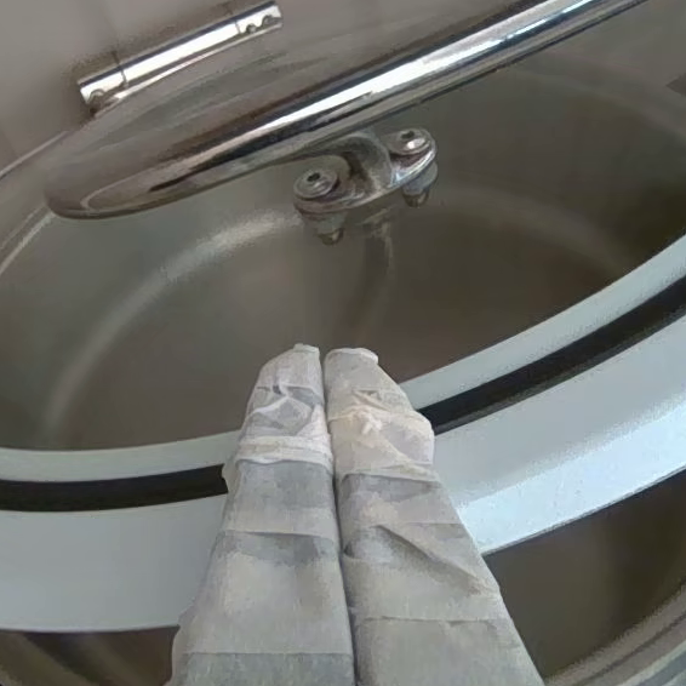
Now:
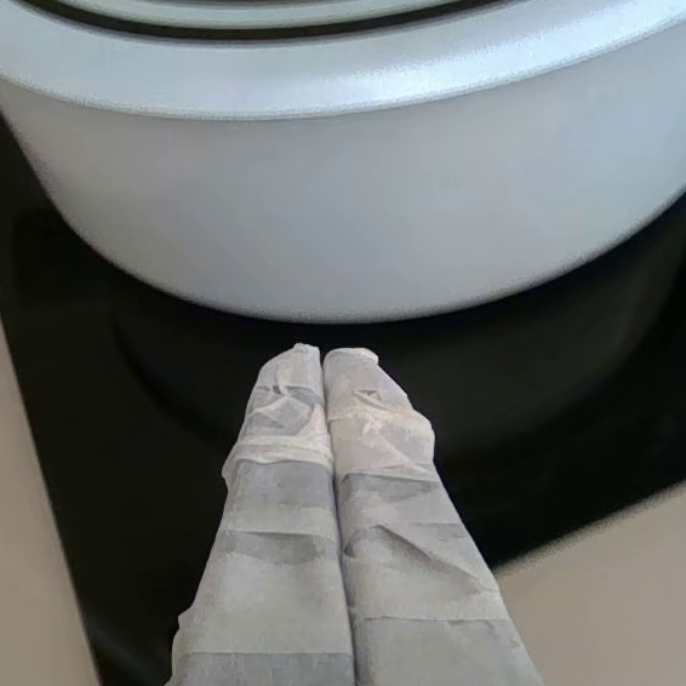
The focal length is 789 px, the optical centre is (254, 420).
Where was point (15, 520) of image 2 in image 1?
out of view
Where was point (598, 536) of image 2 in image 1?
out of view
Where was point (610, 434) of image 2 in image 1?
out of view
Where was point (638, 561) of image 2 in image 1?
out of view
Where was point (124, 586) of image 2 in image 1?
out of view
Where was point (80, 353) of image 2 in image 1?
out of view
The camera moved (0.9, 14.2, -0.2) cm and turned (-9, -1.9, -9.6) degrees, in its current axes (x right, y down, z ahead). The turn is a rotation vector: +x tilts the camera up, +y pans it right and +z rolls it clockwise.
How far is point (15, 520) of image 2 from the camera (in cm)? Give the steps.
Match in image 1: out of view, so can't triangulate
Estimated depth ≈ 29.3 cm
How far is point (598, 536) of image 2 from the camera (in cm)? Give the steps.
Match in image 1: out of view, so can't triangulate
Estimated depth ≈ 25.3 cm
